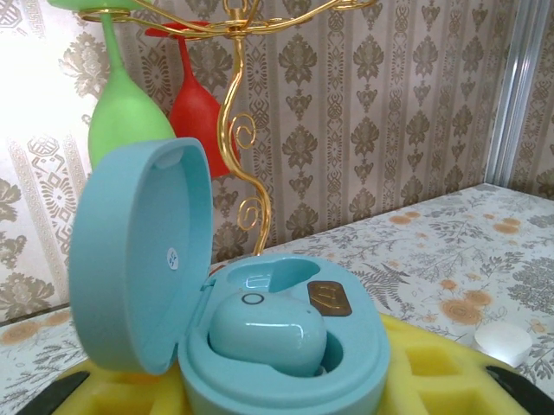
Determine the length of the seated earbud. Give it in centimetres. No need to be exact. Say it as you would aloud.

two centimetres

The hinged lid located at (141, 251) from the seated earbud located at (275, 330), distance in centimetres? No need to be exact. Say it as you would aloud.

three centimetres

